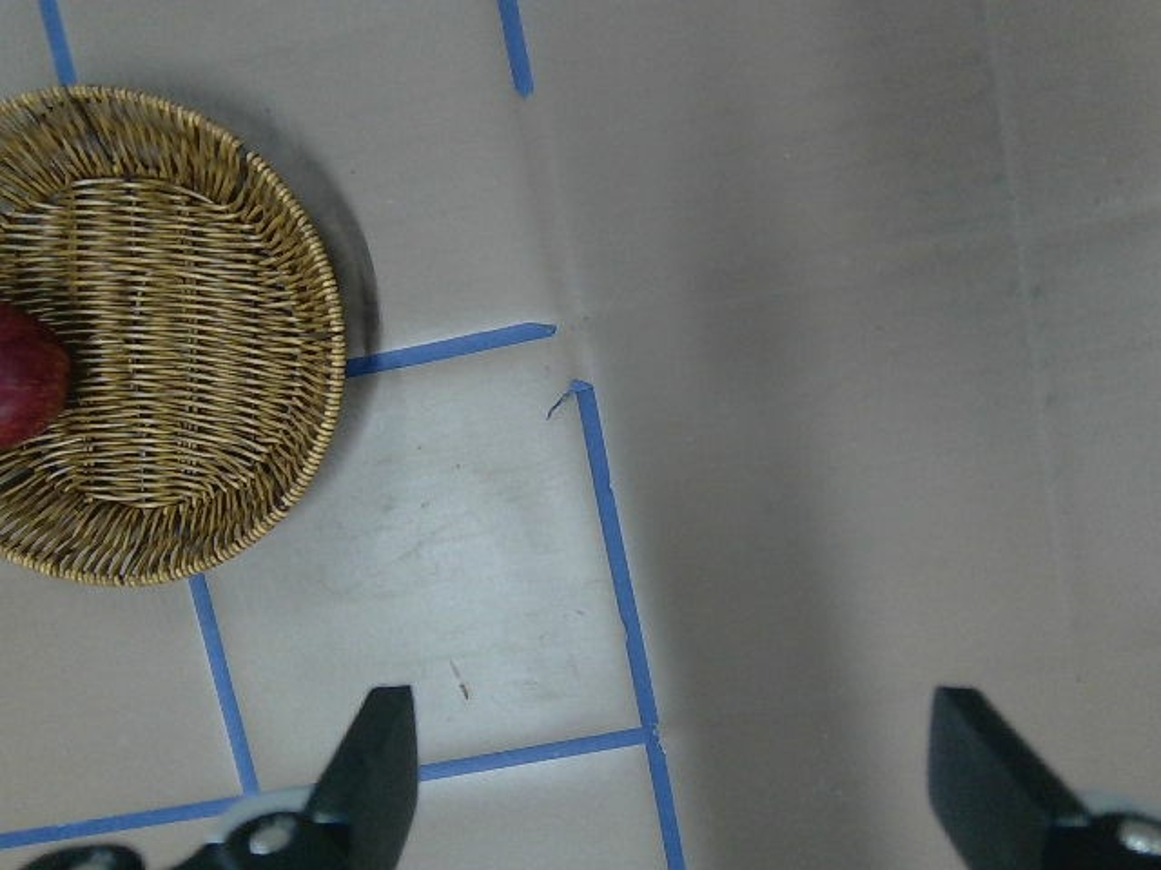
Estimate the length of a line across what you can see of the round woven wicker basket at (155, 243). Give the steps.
Actual size ~ 23.8 cm
Edge pixels: (172, 106), (172, 579)
Size in the image = 579 - 106 = 473 px
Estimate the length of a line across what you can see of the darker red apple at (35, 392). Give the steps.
Actual size ~ 6.0 cm
Edge pixels: (35, 319), (35, 435)
Size in the image = 435 - 319 = 116 px
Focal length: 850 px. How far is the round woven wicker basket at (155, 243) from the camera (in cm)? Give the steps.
Depth = focal length * actual size / size in the image = 850 * 23.8 / 473 = 42.8 cm
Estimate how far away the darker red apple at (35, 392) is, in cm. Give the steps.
Depth = focal length * actual size / size in the image = 850 * 6.0 / 116 = 44.0 cm
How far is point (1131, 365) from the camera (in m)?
0.45
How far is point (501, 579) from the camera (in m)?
0.47
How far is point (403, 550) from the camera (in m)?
0.47
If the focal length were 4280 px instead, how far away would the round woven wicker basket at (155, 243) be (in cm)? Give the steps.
Depth = focal length * actual size / size in the image = 4280 * 23.8 / 473 = 215.4 cm
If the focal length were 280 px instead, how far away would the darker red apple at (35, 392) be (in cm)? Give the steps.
Depth = focal length * actual size / size in the image = 280 * 6.0 / 116 = 14.5 cm
